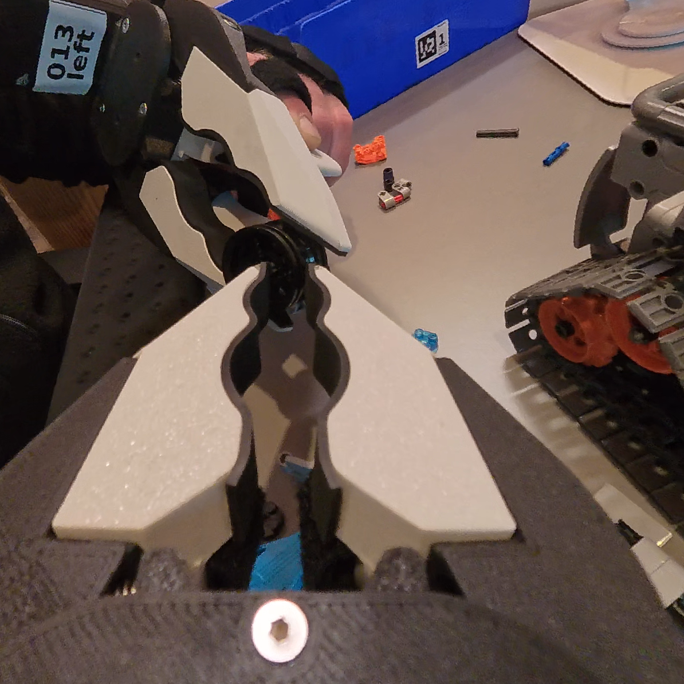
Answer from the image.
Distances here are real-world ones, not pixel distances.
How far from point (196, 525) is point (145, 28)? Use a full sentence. Measured point to point, point (145, 28) and point (196, 525) are 20.1 cm apart.
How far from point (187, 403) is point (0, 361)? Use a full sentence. Measured point to point, point (0, 361) and point (187, 403) are 23.7 cm apart.
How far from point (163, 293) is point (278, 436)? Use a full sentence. Measured point to point, point (278, 436) and point (163, 293) are 14.1 cm apart.
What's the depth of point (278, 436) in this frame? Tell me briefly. Along the camera's viewing axis, point (278, 436) is 24.1 cm out.
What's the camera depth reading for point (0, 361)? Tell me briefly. The distance from the camera to point (0, 361) is 24.5 cm.
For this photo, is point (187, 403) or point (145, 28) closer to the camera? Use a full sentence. Of point (145, 28) and point (187, 403), the one nearer the lens is point (187, 403).
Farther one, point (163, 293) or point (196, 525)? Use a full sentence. Seen from the camera, of point (163, 293) and point (196, 525) the further one is point (163, 293).
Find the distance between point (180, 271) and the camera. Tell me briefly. From the lens, point (180, 271) is about 32.2 cm away.
